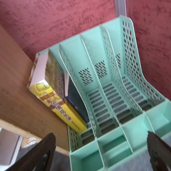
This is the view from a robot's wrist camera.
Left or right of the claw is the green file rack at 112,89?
Right.
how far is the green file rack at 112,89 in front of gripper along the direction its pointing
36.4 cm.
